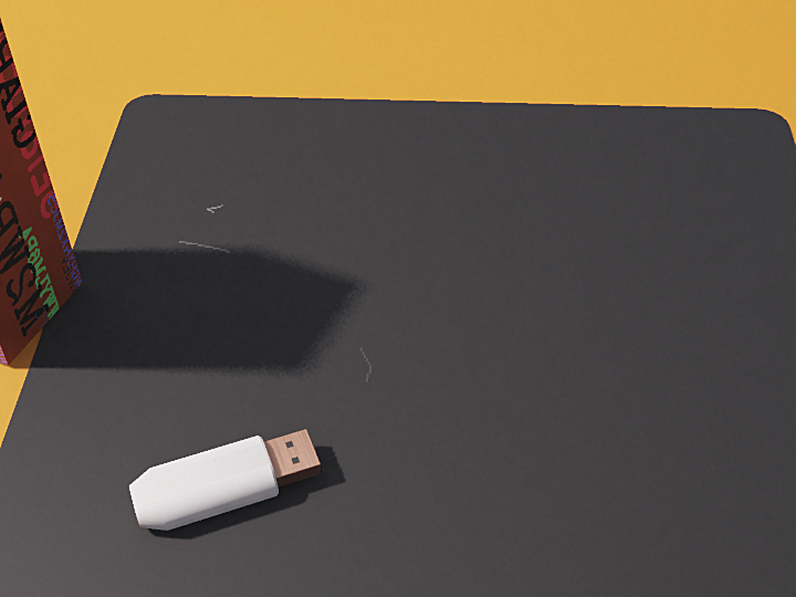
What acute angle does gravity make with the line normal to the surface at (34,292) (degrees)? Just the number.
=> 90
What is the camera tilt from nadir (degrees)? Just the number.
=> 43
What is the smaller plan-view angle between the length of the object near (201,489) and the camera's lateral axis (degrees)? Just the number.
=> 21
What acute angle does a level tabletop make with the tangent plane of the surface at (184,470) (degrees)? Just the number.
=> 2
